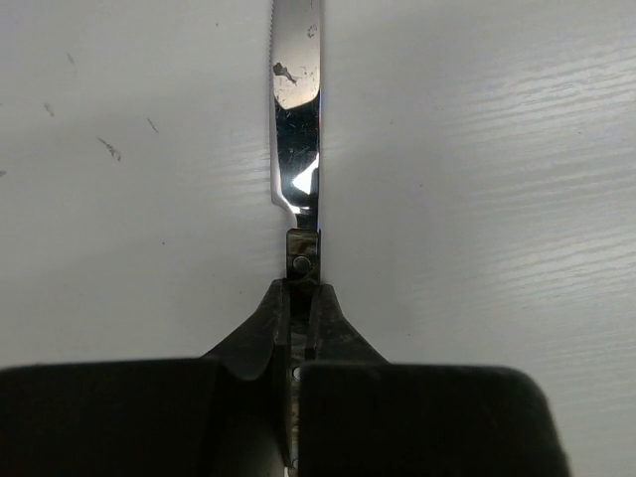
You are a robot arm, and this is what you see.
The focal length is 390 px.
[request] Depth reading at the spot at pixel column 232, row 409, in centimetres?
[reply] 4.8 cm.
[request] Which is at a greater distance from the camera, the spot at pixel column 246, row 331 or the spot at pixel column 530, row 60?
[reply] The spot at pixel column 530, row 60.
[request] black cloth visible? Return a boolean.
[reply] False
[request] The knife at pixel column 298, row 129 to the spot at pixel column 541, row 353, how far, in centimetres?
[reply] 12.3 cm.
